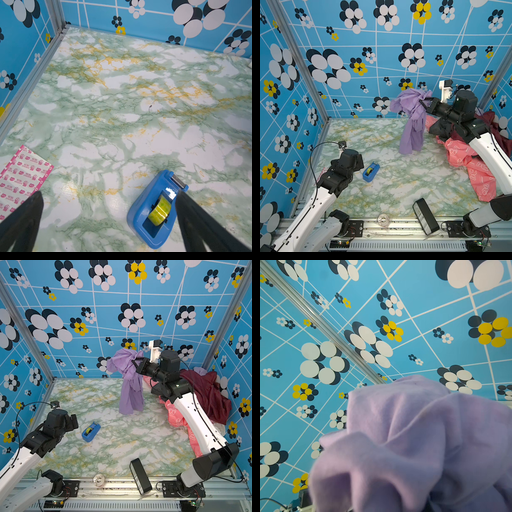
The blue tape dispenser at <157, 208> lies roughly 17 centimetres from the fingertips.
